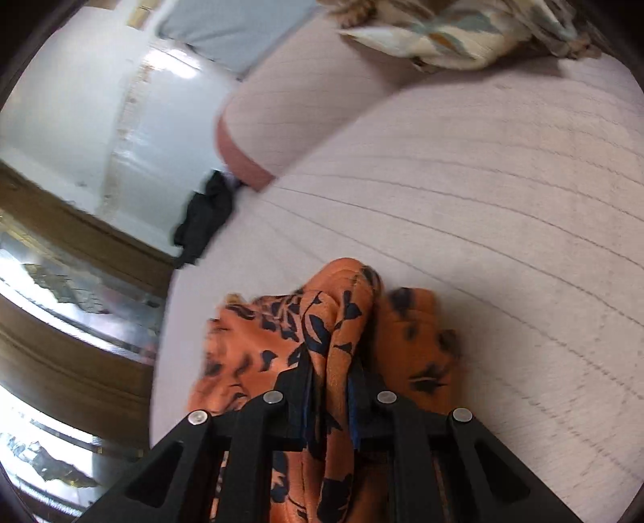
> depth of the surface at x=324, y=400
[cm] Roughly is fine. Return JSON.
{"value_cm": 8}
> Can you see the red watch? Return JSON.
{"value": false}
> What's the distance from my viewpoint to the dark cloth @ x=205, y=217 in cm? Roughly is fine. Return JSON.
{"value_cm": 50}
